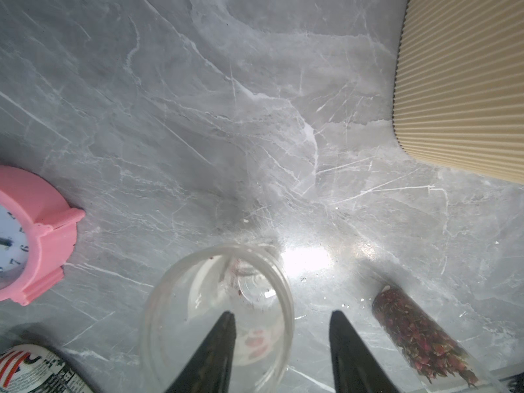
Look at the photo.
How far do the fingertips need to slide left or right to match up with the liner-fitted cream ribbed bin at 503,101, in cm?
Right: 13.4 centimeters
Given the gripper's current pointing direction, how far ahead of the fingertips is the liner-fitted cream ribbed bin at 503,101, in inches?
3.3 inches
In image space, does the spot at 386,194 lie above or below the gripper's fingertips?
Above
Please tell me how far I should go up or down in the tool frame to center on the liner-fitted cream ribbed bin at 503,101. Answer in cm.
Up: 7.7 centimeters
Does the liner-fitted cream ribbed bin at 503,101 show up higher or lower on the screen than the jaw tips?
Higher
